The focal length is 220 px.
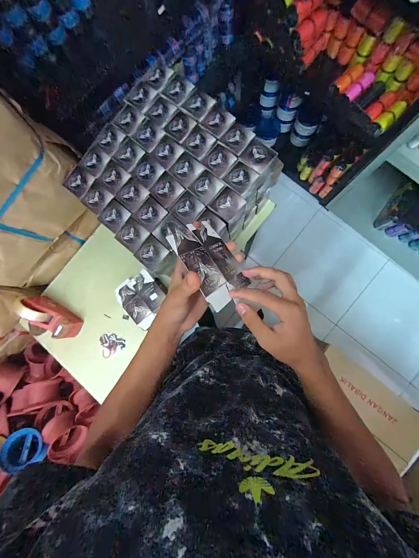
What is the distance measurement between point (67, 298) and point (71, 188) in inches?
14.20

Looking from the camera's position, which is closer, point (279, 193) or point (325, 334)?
point (325, 334)

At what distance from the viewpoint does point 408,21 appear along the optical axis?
0.676 m

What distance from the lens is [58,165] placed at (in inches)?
19.09

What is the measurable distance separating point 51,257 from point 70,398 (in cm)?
47.3

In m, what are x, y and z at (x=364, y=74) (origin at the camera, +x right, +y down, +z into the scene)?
(0.569, -0.752, 0.815)

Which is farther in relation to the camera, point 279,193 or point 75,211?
point 279,193

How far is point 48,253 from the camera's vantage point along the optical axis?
647 millimetres

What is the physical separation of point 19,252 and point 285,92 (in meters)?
1.434

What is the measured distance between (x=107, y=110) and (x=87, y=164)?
26.5cm

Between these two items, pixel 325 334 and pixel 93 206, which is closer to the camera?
pixel 93 206

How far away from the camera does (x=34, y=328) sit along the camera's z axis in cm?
70.4

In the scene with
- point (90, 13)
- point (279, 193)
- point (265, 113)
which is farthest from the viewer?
point (279, 193)

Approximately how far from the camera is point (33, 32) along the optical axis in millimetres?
525

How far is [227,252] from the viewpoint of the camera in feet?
1.189

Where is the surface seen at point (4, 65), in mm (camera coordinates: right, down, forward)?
(-473, -492, 511)

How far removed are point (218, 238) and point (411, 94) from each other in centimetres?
97.9

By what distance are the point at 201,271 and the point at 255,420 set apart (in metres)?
0.188

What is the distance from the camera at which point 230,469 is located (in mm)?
188

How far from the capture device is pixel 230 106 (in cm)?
118.5

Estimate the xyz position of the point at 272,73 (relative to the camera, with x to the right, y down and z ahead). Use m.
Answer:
(0.326, -1.064, 1.143)

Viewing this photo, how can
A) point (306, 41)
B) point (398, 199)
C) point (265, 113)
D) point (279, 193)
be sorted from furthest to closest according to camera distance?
point (279, 193), point (265, 113), point (398, 199), point (306, 41)

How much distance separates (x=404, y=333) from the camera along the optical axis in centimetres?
157.2
